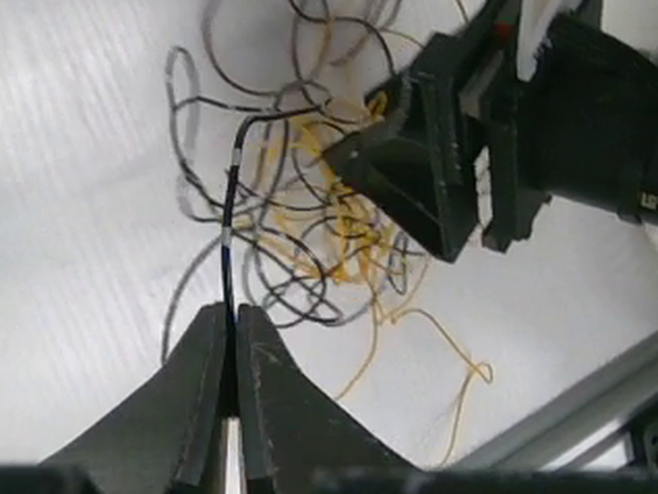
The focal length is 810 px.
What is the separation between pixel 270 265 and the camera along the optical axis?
393 millimetres

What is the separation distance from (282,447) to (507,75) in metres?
0.207

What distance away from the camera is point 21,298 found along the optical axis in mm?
339

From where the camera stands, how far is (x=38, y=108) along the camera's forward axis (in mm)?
328

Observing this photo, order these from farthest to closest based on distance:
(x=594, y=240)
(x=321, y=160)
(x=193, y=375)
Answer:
(x=594, y=240)
(x=321, y=160)
(x=193, y=375)

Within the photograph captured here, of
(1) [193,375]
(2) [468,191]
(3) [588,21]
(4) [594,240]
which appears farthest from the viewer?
(4) [594,240]

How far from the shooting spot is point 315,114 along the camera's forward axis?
0.390m

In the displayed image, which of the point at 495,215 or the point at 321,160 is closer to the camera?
the point at 495,215

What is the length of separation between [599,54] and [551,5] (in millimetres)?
32

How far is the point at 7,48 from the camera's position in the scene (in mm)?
317

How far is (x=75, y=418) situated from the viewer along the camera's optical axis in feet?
1.188

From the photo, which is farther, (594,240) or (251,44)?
(594,240)

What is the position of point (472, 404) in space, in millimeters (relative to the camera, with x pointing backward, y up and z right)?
(-478, -90, 78)

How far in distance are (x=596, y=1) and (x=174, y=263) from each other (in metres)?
0.206

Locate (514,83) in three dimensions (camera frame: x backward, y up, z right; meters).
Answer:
(-0.266, 0.052, 0.057)

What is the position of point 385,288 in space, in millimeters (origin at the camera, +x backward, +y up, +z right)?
(-428, -22, 26)

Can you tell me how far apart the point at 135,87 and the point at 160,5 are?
0.124 feet

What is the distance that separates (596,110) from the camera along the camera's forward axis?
0.902 ft

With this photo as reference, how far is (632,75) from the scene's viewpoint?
273 millimetres

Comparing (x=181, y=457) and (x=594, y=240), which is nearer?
(x=181, y=457)

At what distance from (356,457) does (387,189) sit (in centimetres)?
25.1

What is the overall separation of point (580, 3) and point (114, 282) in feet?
0.724

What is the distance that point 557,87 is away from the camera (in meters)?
0.279
